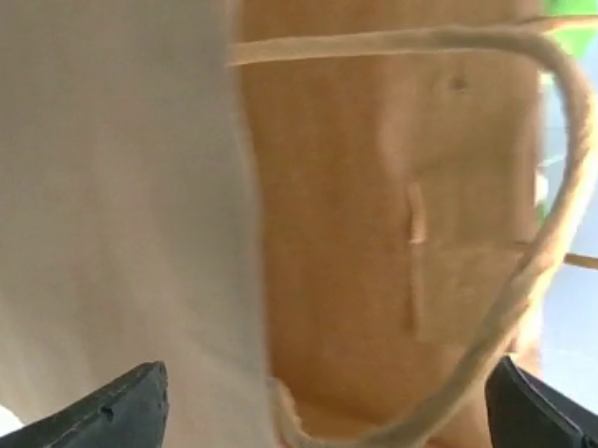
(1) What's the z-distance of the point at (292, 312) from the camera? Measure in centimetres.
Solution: The camera is 31.7 cm from the point at (292, 312).
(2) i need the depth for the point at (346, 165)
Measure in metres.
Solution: 0.273 m, roughly.
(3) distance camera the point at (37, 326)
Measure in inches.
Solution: The camera is 11.0 in from the point at (37, 326).
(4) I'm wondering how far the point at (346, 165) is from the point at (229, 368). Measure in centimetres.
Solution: About 12.6 cm, straight-line.
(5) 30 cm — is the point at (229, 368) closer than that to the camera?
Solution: yep
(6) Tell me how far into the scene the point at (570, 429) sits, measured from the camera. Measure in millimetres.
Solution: 96 mm, roughly.
